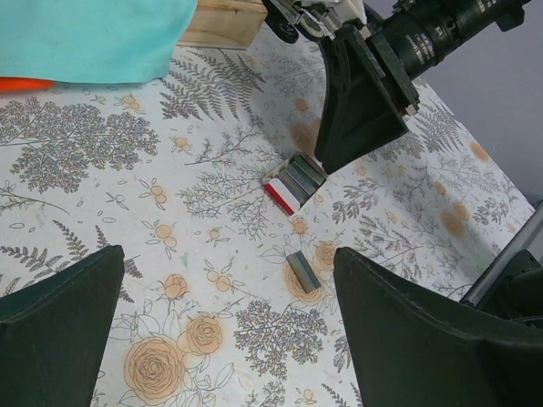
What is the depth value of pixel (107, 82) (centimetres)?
32.3 cm
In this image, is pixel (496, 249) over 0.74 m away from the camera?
No
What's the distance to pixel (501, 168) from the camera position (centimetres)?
73.8 cm
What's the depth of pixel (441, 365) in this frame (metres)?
0.077 m
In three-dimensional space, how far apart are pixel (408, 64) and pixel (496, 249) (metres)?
0.313 m
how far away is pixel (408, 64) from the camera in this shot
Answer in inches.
13.4 in
